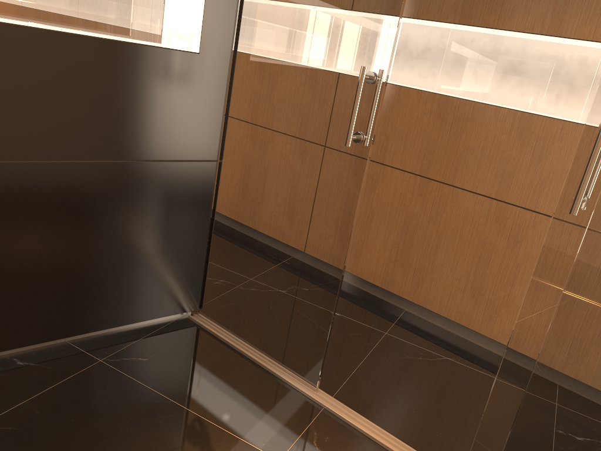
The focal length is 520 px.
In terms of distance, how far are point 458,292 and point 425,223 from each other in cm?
48

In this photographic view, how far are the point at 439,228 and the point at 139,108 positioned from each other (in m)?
1.95

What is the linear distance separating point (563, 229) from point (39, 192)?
2.03 metres

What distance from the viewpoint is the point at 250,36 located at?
245cm

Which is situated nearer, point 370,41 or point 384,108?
point 370,41

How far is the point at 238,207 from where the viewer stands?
8.73 feet

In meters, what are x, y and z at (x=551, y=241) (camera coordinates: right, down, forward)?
(0.85, 0.05, 1.76)

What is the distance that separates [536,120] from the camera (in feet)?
9.37

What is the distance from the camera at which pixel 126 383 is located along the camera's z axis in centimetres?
236

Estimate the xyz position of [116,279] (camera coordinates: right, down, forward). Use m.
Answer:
(-0.91, 0.27, 2.57)

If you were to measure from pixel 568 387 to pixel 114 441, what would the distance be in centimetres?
168

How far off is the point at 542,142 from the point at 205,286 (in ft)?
6.62

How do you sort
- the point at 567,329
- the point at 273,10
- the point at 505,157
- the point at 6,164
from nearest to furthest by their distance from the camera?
the point at 567,329
the point at 6,164
the point at 273,10
the point at 505,157

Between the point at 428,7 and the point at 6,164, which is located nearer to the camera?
the point at 6,164

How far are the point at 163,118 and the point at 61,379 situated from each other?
4.14 ft

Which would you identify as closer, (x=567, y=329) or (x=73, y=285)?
(x=567, y=329)

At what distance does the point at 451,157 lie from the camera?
318cm

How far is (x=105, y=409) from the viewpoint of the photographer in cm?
218

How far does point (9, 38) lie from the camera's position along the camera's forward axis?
75.8 inches

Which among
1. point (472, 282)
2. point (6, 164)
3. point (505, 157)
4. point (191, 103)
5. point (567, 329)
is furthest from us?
point (472, 282)

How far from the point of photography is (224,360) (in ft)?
8.73

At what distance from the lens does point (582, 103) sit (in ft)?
8.90

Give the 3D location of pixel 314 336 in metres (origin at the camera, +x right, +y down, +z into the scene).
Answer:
(0.07, 0.53, 2.47)
